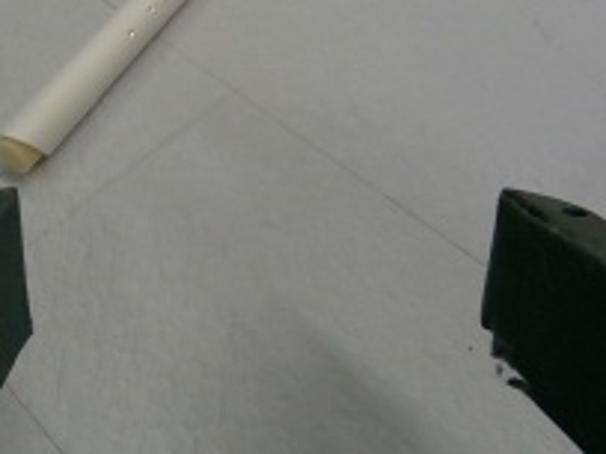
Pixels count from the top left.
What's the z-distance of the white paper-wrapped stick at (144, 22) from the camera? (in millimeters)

About 174 mm from the camera.

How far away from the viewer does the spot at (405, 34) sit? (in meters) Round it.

Estimated at 0.20 m.

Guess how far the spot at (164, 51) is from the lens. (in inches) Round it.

Depth: 7 in.

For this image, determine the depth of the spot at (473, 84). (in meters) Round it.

Somewhere near 0.19 m.

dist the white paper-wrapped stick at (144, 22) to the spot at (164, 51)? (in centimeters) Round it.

1 cm

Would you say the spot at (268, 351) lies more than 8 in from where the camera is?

nope

